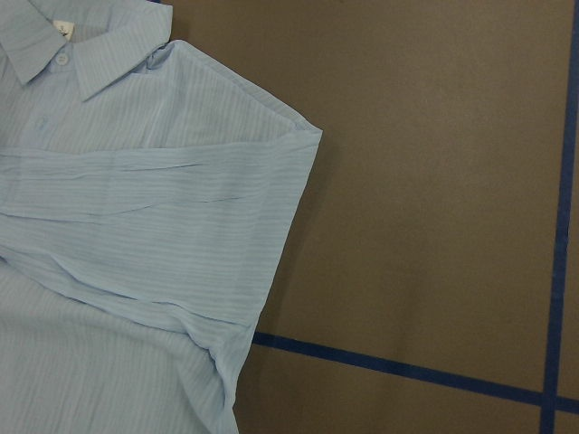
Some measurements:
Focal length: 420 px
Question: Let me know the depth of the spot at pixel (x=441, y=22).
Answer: It's about 38.7 cm away.

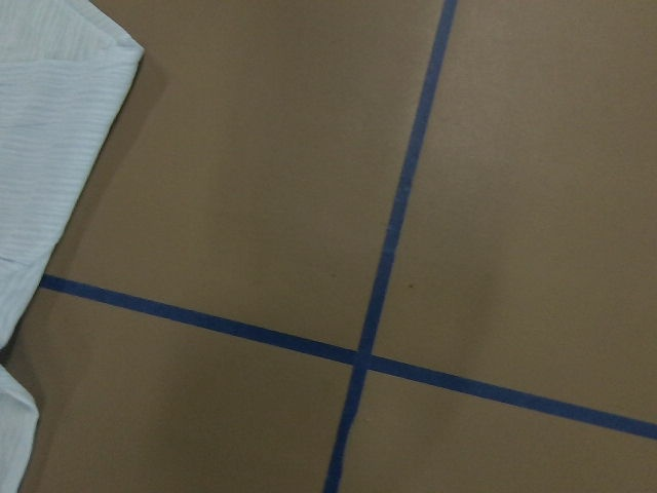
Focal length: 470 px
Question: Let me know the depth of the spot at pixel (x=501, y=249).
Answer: It's about 33.0 cm away.

